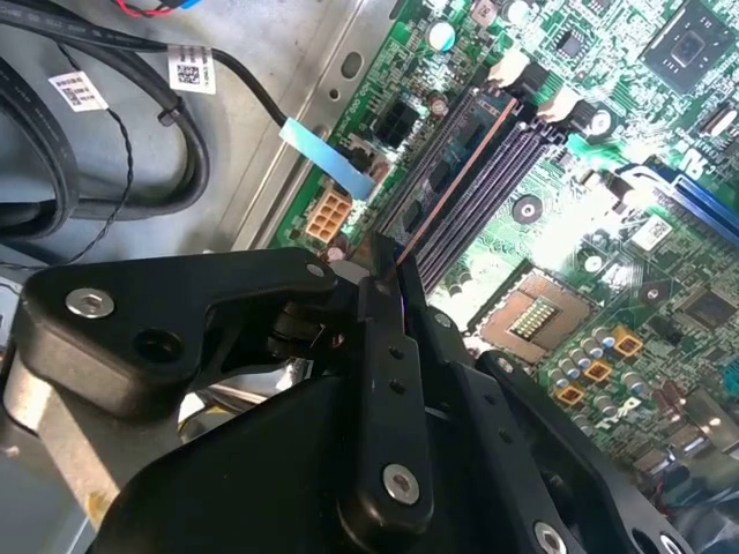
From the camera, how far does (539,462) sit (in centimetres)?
9.8

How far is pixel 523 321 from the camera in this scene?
8.14 inches

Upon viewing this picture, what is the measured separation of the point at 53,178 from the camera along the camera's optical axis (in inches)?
5.90

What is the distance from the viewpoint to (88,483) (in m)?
0.062

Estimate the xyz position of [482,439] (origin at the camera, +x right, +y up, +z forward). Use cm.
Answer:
(1.9, -2.8, 7.8)

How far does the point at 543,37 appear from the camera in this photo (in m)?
0.149

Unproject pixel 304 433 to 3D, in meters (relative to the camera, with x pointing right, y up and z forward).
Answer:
(-0.010, -0.025, 0.073)

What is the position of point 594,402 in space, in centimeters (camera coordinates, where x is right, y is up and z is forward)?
(11.7, -6.5, 23.5)

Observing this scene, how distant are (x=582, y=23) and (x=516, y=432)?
0.135m

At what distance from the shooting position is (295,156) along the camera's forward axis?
0.178 metres

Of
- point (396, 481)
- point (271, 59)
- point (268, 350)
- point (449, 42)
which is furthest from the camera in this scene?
point (271, 59)

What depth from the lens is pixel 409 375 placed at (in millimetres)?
87

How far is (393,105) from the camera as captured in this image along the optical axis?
0.494ft

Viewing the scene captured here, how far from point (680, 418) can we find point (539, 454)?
192 millimetres

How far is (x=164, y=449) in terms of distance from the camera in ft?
0.217

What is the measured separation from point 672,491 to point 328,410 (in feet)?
0.790

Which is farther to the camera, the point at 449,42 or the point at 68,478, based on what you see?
the point at 449,42

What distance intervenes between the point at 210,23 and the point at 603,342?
0.206 metres

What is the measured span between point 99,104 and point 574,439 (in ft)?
0.578

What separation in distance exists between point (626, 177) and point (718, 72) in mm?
45

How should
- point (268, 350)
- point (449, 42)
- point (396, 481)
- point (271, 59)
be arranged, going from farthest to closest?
point (271, 59), point (449, 42), point (268, 350), point (396, 481)

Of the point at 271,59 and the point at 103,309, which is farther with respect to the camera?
the point at 271,59
